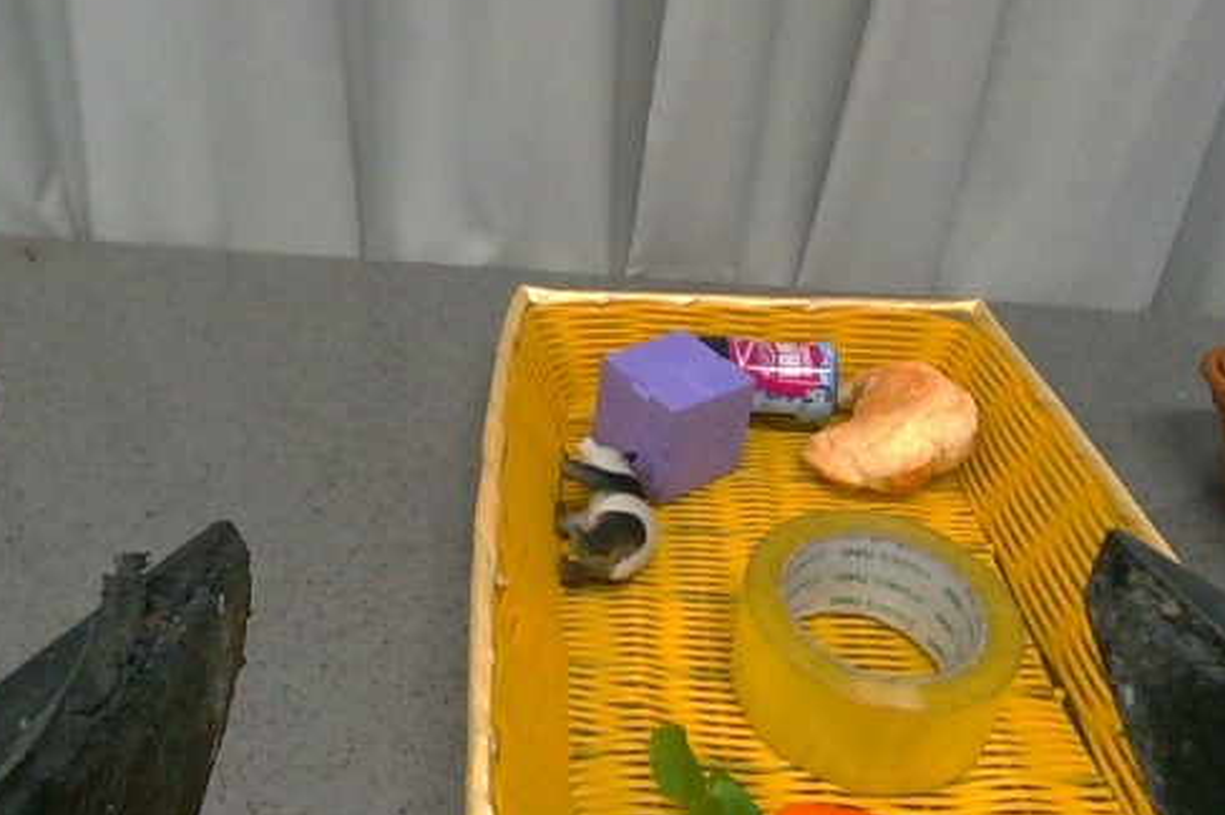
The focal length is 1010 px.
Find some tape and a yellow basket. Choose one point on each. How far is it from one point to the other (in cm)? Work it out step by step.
Tape: pixel (879, 733), depth ~ 37.0 cm
Yellow basket: pixel (582, 670), depth ~ 43.0 cm
Difference across the image ~ 10.9 cm
Depth difference = 43.0 - 37.0 = 6.0 cm
Total distance = sqrt(difference across the image**2 + depth difference**2) = sqrt(10.9**2 + 6.0**2) = 12.4 cm
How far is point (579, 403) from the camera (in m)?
0.603
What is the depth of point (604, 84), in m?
0.668
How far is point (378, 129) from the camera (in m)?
0.700
